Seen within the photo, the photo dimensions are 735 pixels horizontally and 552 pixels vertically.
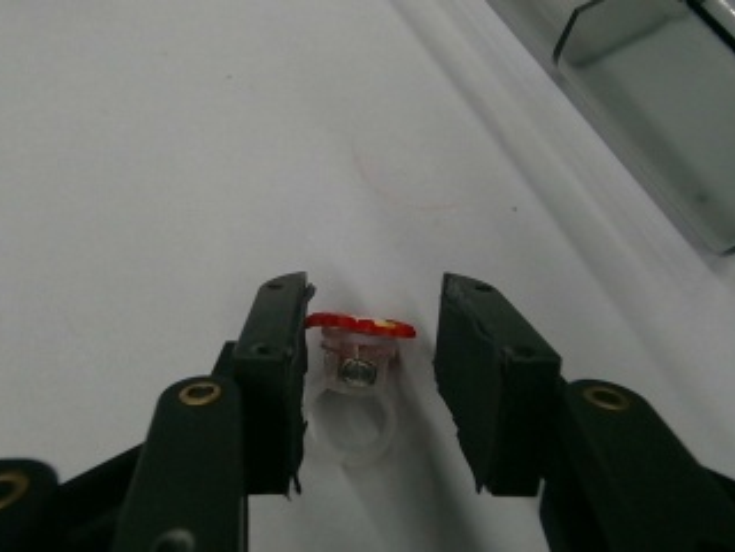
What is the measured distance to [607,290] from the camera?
0.402 feet

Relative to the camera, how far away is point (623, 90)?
12.7 centimetres

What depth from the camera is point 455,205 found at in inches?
5.09

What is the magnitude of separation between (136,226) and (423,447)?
91 mm

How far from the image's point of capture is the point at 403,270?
0.124 meters

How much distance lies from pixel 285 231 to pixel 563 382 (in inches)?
3.07

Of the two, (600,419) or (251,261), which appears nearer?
(600,419)

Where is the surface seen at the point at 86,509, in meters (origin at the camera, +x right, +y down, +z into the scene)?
(-0.035, 0.029, 0.058)

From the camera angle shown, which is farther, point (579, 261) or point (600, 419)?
point (579, 261)

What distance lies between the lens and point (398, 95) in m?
0.139

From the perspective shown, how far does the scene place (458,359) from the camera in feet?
0.283

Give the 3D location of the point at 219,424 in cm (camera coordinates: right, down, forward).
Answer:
(-1.8, 1.8, 6.0)

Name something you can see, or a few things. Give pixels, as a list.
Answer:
- small toy ring (359, 369)

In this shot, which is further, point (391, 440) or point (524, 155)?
point (524, 155)

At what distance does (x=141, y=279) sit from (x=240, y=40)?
0.254ft

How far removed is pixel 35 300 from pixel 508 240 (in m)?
0.121

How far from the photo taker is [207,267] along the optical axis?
0.124 m

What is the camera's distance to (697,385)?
11.6 centimetres
